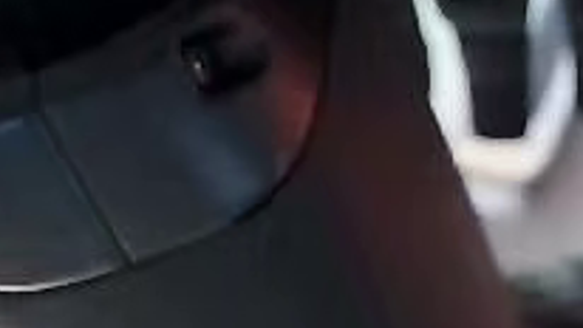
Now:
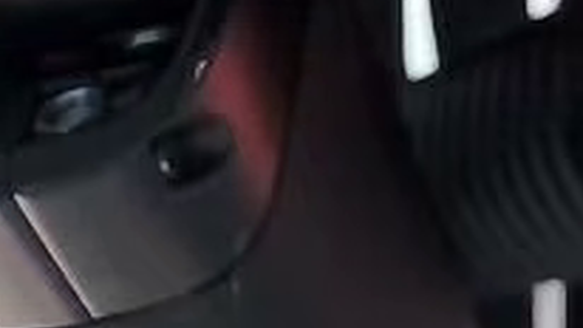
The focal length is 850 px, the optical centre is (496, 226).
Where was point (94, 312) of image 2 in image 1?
on the gripper
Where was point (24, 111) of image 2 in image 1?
on the gripper
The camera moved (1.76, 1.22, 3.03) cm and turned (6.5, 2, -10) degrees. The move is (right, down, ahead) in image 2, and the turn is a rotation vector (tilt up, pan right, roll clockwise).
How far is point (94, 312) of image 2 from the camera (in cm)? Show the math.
Match in image 1: it moves with the camera, so can't triangulate
Depth: about 6.4 cm
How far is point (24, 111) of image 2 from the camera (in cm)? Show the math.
Match in image 1: it moves with the camera, so can't triangulate
Depth: about 6.1 cm
